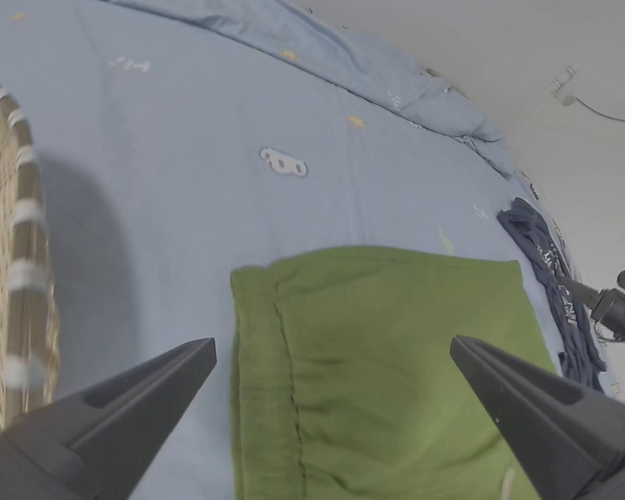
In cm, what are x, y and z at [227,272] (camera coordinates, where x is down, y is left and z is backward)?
(1.6, 5.9, -17.5)

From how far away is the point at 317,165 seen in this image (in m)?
0.273

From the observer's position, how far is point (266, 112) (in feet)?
0.921

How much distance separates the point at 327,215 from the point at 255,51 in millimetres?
336

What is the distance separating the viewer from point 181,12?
0.291 meters

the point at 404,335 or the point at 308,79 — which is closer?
the point at 404,335

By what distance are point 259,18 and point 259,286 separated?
48.5cm

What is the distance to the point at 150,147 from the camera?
186 mm

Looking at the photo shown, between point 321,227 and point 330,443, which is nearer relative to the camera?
point 330,443

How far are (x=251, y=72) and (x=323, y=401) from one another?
0.393 metres

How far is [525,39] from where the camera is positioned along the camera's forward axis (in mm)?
921

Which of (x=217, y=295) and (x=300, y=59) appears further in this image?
(x=300, y=59)

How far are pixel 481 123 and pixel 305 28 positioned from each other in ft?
1.946

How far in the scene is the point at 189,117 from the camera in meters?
0.222

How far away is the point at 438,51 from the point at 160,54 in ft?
5.106

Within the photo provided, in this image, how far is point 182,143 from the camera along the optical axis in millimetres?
204

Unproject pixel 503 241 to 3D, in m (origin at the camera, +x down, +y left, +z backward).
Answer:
(-0.009, -0.384, -0.436)

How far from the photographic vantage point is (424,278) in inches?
9.55

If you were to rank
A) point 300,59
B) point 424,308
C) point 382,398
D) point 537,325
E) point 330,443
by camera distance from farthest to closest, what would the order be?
point 300,59 → point 537,325 → point 424,308 → point 382,398 → point 330,443

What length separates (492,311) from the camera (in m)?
0.262

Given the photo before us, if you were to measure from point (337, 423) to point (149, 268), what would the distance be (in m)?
0.147

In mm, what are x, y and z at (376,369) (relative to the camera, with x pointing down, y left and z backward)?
(82, -42, -164)

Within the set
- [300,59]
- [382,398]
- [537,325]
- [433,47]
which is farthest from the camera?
[433,47]
